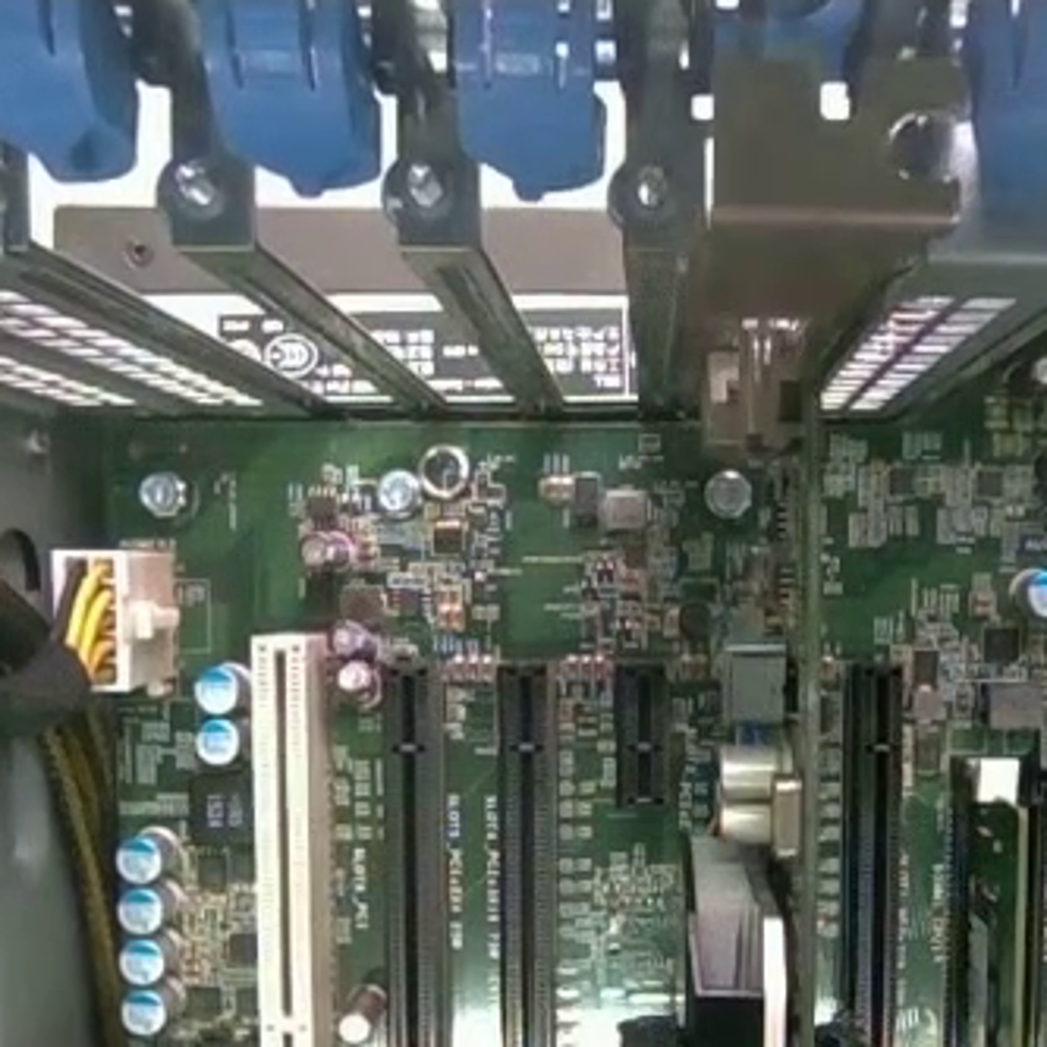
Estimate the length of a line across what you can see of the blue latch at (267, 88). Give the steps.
Physical span ≈ 1.3 cm
Edge pixels: (210, 99), (368, 71)
Apparent span = √((368 − 210)² + (99 − 71)²) = 160 px
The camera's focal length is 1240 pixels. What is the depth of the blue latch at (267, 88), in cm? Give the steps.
Depth = focal length × physical span / apparent span = 1240 × 1.3 / 160 = 10.1 cm
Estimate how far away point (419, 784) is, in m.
0.223
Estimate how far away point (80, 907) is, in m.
0.221
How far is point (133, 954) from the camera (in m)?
0.216
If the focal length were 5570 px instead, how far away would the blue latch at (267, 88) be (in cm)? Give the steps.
Depth = focal length × physical span / apparent span = 5570 × 1.3 / 160 = 45.3 cm
